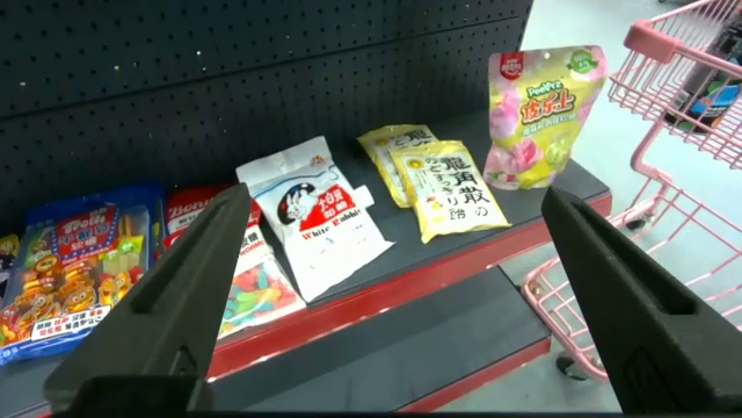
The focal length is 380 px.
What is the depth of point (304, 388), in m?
0.751
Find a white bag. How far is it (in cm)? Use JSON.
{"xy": [322, 225], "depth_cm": 48.6}
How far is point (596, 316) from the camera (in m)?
0.099
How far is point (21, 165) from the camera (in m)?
0.474
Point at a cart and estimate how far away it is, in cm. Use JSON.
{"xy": [666, 48], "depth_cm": 48.4}
